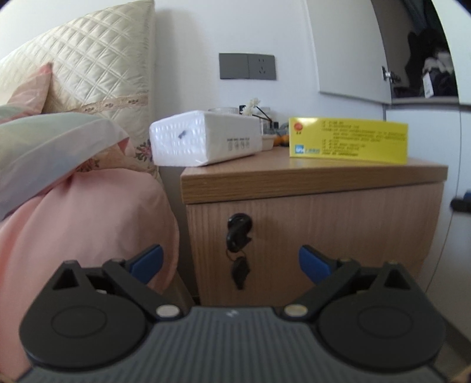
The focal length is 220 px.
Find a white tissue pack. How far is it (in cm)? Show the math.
Position in the image: (202, 136)
Opposite edges: (203, 110), (215, 163)
Size in the image = √((215 - 203)² + (163 - 110)²) = 54 px
Actual size ≈ 5.4 cm
Distance = focal length × actual size / size in the image = 220 × 5.4 / 54 = 22.0 cm
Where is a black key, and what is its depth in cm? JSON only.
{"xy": [239, 231], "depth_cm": 17.4}
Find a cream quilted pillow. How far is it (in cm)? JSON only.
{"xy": [97, 64], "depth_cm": 37.3}
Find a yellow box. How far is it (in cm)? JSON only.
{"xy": [348, 140], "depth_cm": 23.3}
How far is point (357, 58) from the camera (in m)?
0.57
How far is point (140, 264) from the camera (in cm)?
10.3
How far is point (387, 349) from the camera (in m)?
0.04
